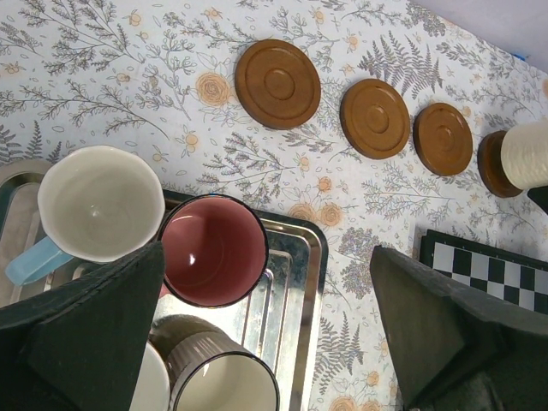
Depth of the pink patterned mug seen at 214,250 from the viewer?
Looks like 15.6 inches.

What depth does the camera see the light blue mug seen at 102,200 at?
About 13.6 inches from the camera.

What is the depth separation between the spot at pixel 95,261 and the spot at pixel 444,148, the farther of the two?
The spot at pixel 444,148 is farther by 11.6 inches.

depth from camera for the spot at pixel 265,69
I'd estimate 17.2 inches.

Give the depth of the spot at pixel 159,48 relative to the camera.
15.7 inches from the camera.

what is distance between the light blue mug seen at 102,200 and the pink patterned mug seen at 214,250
That's roughly 4.8 inches.

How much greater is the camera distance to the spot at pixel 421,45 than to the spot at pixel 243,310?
Looks like 6.1 inches.

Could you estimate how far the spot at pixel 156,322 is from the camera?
Close to 14.4 inches.

